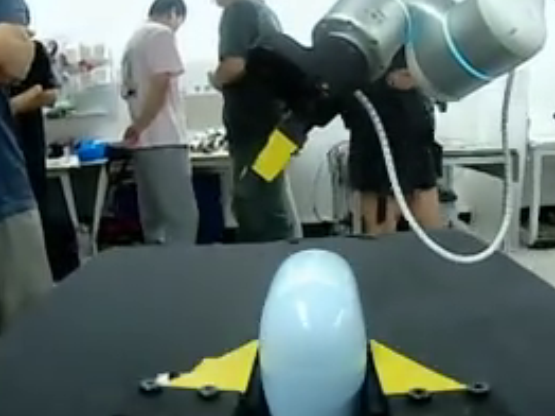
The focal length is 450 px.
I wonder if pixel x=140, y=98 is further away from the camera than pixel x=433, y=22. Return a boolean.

true

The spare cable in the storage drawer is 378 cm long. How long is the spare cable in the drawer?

378 cm

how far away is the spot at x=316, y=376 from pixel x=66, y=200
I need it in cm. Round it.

304 centimeters

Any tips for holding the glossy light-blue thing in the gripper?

Grip gently from both sides; it may be slippery.

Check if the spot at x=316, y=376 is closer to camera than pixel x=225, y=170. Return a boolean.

true

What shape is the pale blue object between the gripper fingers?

It's a smooth, elongated oval with a rounded top.

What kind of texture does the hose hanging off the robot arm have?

It has a ribbed, corrugated-looking surface.

